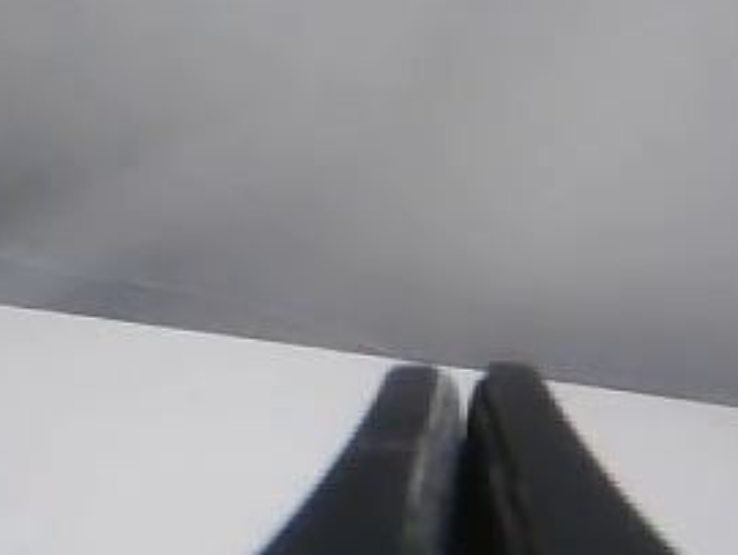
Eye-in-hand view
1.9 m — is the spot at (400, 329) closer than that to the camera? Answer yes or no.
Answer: Yes
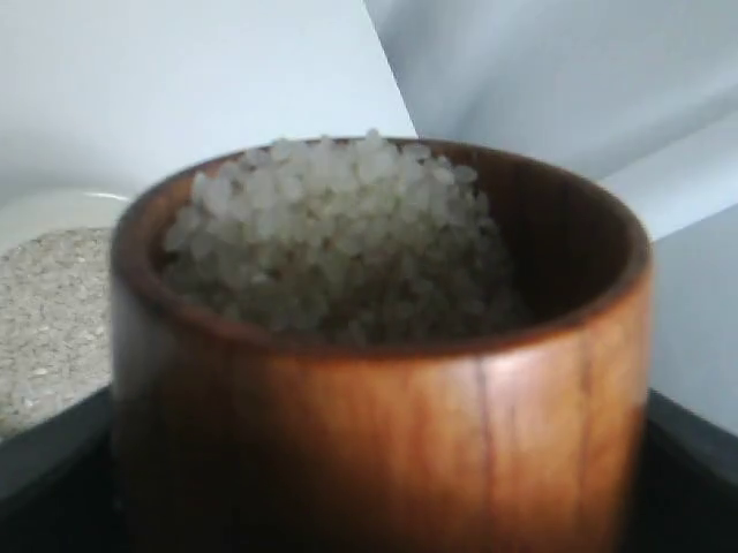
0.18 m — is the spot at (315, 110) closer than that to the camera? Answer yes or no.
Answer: No
